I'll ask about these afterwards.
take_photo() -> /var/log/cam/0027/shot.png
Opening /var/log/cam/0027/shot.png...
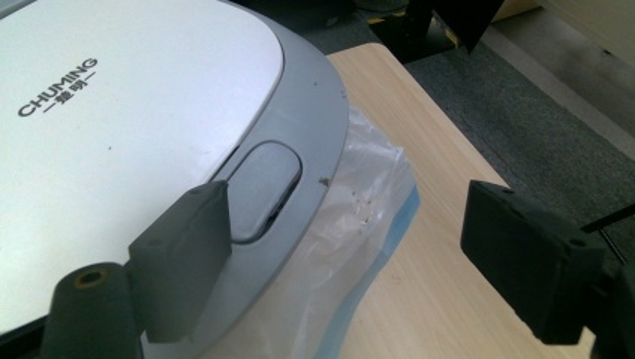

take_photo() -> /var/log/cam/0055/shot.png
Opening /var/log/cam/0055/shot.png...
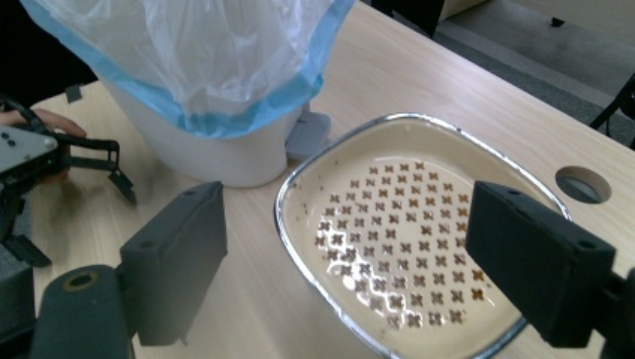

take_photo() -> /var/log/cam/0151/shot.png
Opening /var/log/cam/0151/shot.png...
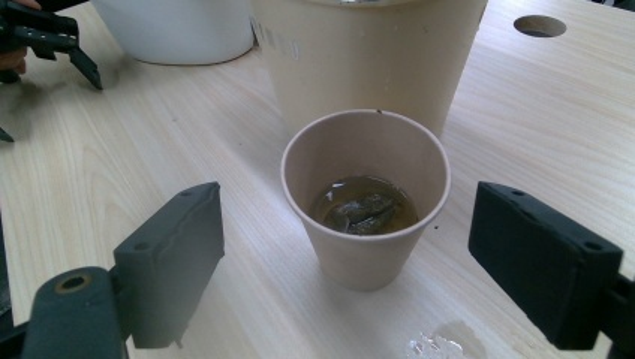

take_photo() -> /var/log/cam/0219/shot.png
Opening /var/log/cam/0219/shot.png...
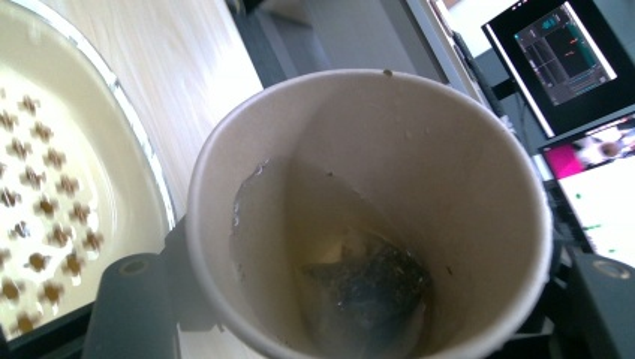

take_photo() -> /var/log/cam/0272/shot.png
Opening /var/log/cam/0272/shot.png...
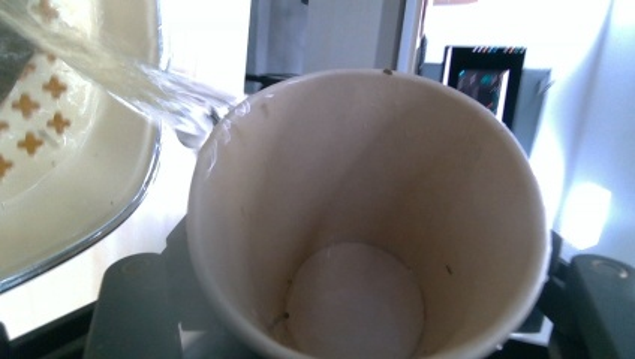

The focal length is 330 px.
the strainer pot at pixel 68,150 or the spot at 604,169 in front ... the strainer pot at pixel 68,150
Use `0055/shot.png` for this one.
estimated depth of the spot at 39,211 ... 36.9 centimetres
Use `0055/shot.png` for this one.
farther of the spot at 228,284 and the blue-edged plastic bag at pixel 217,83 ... the spot at 228,284
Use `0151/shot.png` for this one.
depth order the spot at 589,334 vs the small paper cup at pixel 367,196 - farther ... the small paper cup at pixel 367,196
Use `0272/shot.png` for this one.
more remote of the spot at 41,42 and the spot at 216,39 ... the spot at 216,39
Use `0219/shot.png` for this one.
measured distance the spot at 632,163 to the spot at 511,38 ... 87.7 centimetres
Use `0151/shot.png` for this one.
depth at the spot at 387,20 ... 14.5 centimetres
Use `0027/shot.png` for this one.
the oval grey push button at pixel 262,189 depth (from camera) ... 11.7 centimetres
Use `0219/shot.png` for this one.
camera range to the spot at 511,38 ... 166.0 centimetres
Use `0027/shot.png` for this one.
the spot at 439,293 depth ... 34.0 centimetres
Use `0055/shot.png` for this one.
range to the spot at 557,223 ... 7.3 centimetres
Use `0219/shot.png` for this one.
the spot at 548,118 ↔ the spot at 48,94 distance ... 201.7 centimetres
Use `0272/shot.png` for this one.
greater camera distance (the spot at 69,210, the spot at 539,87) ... the spot at 539,87
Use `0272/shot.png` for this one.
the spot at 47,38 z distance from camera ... 11.0 centimetres
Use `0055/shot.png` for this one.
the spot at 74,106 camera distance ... 49.2 centimetres
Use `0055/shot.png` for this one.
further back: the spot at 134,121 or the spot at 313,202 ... the spot at 134,121
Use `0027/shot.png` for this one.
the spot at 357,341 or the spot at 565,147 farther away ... the spot at 565,147
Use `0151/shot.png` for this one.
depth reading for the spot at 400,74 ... 17.2 centimetres
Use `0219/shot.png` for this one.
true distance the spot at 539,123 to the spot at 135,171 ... 199.4 centimetres
